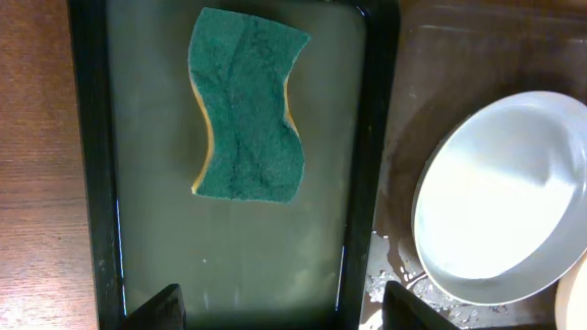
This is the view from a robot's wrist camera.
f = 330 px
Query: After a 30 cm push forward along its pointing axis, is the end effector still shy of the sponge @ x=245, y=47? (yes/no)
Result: no
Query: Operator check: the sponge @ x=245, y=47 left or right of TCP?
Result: left
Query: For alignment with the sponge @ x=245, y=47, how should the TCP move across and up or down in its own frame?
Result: 2.4 cm to the left; 5.9 cm up
